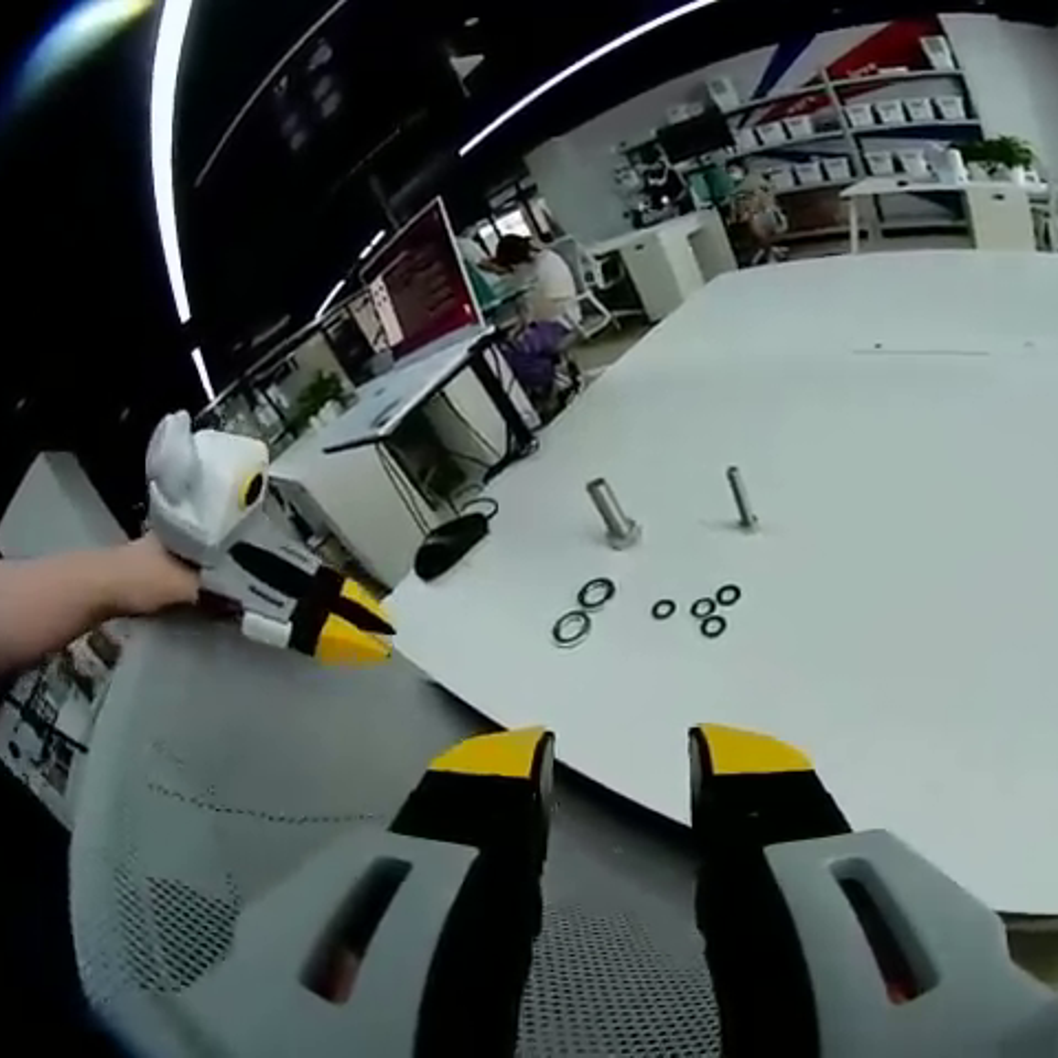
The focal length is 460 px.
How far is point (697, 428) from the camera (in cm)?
53.0
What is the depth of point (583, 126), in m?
4.210
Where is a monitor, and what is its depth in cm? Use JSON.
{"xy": [419, 285], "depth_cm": 71.7}
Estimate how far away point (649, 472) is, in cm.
50.6
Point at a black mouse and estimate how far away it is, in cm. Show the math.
Position in the image: (452, 538)
Endpoints: (417, 571), (479, 514)
Size in pixels = √((479 − 417)² + (571 − 514)²) = 84 px
Physical size ≈ 10.8 cm
Depth = focal length × physical size ÷ size in pixels = 460 × 10.8 ÷ 84 = 59.1 cm
